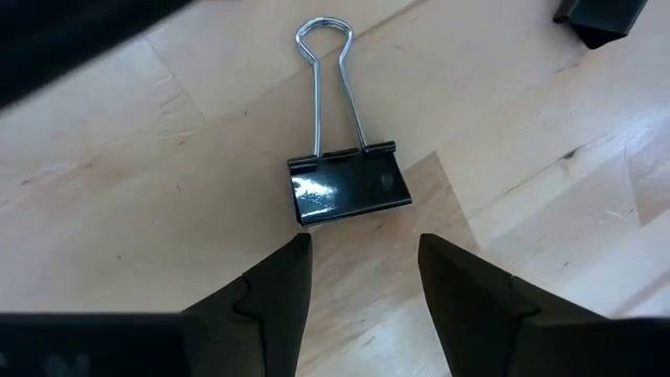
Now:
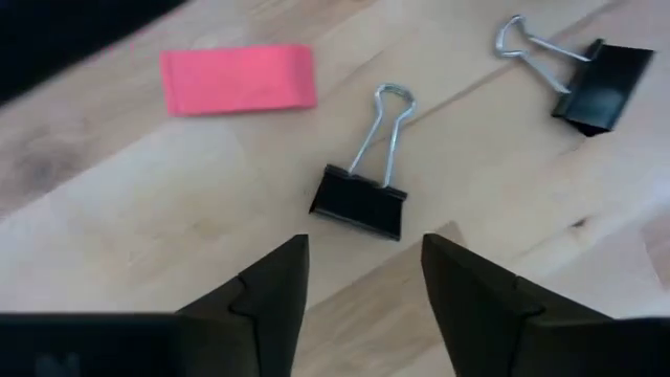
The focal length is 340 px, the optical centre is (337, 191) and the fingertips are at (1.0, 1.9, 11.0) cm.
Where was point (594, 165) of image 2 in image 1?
[591, 86]
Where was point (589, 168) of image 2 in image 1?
[587, 89]
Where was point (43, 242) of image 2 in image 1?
out of view
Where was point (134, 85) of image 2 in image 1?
out of view
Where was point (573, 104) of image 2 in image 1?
[581, 2]
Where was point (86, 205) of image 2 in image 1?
out of view
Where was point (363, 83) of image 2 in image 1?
out of view
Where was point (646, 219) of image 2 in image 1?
[635, 150]
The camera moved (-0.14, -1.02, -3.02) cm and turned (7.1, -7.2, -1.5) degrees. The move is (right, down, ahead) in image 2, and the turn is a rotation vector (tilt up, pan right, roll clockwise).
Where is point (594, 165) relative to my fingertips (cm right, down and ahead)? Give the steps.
Match in image 1: (591, 86)
Lens distortion: small
With the camera's turn undone = (591, 86) rotated by (-7.1, 7.2, 1.5) degrees = (658, 129)
Disparity in x = 658 − 594 = 64 px
Pixels from centre = 658 − 337 = 321 px
Depth = (focal length × move right − pixels from centre × move ahead) / disparity = (340 × (-0.14) − 321 × (-3.02)) / 64 = (-47.6 − (-969.42)) / 64 = 921.82 / 64 = 14.4 cm
Right of the camera = (x − centre x) × depth / focal length = (594 − 337) × 14.4 / 340 = 10.9 cm
Down from the camera = (y − centre y) × depth / focal length = (165 − 191) × 14.4 / 340 = -1.1 cm
From the fingertips = (right, down, depth) − fingertips = (10.9, -1.1, 14.4) − (1.0, 1.9, 11.0) = (9.9, -3.0, 3.4) cm
Between the fingers? no
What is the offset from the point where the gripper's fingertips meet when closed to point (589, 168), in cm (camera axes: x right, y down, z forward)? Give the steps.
Match in image 1: (587, 89)
Lens distortion: small
With the camera's turn undone = (587, 89) rotated by (-7.1, 7.2, 1.5) degrees = (653, 133)
Disparity in x = 653 − 589 = 64 px
Pixels from centre = 653 − 337 = 316 px
Depth = (focal length × move right − pixels from centre × move ahead) / disparity = (340 × (-0.14) − 316 × (-3.02)) / 64 = (-47.6 − (-954.32)) / 64 = 906.72 / 64 = 14.2 cm
Right of the camera ≈ 10.7 cm
Down from the camera ≈ -1.0 cm
From the fingertips = (right, down, depth) − fingertips = (10.7, -1.0, 14.2) − (1.0, 1.9, 11.0) = (9.7, -2.9, 3.2) cm
Between the fingers? no
